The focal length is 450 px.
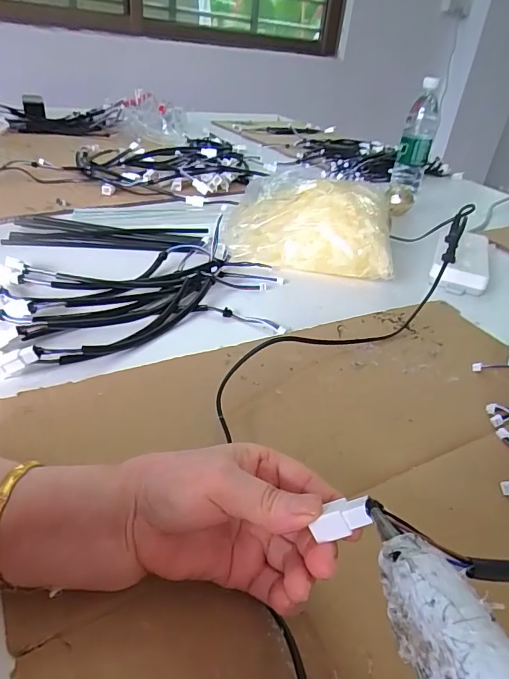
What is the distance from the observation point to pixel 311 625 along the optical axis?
24.2 cm

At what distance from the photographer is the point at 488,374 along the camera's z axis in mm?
454

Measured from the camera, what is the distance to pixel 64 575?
225 mm

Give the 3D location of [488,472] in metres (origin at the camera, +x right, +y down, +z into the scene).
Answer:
(0.179, 0.102, 0.346)

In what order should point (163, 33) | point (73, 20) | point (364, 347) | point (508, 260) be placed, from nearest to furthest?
point (364, 347) → point (508, 260) → point (73, 20) → point (163, 33)

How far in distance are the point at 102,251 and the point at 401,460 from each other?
0.475 meters

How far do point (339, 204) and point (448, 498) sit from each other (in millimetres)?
417

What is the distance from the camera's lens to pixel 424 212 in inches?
41.61

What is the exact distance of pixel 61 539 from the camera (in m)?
0.223

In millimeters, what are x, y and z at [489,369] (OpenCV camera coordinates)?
(238, 30, 457)

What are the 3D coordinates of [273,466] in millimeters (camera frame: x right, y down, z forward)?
(11, 71, 250)

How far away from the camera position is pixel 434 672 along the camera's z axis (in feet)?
0.442

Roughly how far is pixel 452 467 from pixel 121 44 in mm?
1989

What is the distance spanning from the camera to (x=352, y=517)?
204mm

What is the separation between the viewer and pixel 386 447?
36.1cm

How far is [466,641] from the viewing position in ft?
0.425

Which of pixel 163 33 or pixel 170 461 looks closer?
pixel 170 461

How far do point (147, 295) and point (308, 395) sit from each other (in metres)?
0.219

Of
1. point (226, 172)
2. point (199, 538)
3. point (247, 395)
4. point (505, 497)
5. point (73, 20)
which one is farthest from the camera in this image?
point (73, 20)

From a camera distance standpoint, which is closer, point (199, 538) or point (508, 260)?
point (199, 538)

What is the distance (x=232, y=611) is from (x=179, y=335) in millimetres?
284

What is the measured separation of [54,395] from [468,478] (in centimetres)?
32.9
